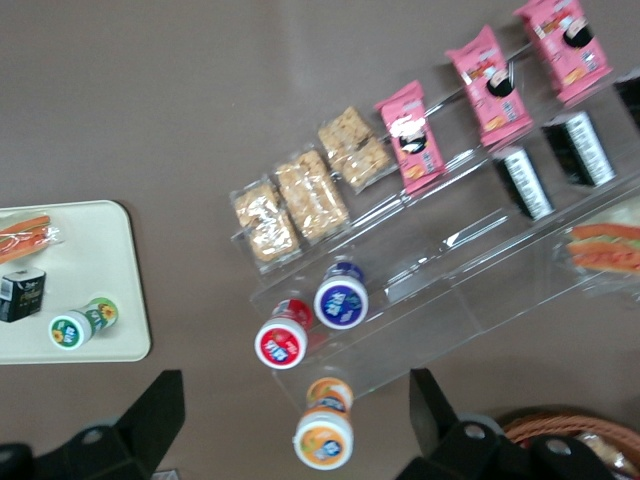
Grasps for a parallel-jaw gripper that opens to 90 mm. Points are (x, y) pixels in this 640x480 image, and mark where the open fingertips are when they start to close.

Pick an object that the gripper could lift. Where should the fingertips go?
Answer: [[68, 303], [94, 344]]

